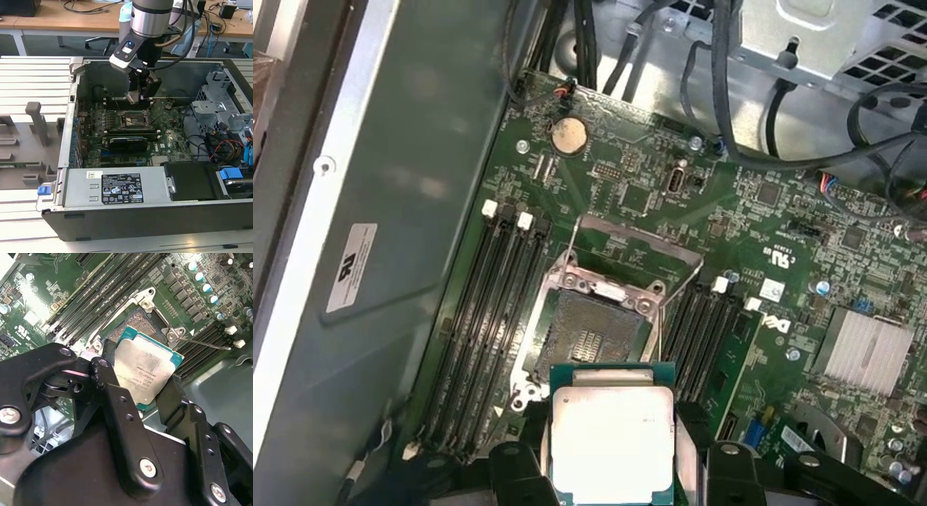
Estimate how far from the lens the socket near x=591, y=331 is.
24.9 centimeters
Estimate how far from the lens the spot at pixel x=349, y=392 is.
17.4 centimeters
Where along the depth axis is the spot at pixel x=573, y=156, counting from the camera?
24.6 centimeters
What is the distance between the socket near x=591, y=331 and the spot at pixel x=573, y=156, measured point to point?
10.4 centimeters
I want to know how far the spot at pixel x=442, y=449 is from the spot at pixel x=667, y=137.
23.1 centimeters
